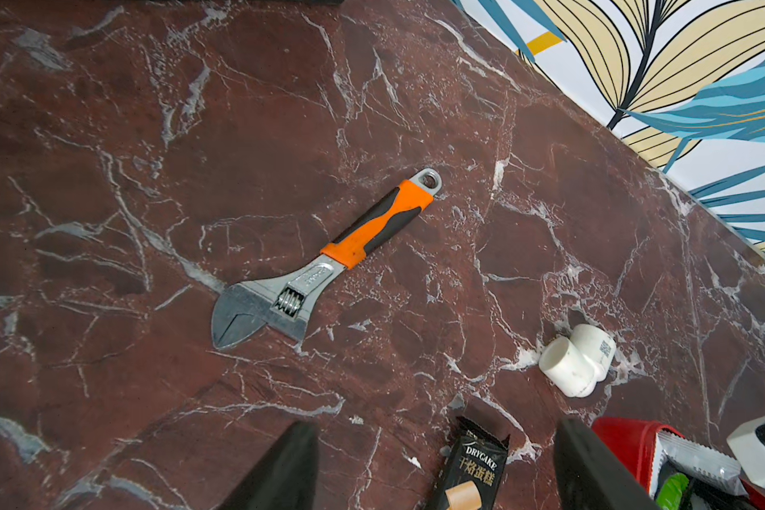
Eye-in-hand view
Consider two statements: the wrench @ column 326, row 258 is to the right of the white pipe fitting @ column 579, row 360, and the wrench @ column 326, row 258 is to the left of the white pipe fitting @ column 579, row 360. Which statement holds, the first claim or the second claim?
The second claim

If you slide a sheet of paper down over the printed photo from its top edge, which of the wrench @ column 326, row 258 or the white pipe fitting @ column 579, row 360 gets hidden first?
The wrench

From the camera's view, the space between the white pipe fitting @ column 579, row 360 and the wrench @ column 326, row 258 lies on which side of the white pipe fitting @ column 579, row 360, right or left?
Left

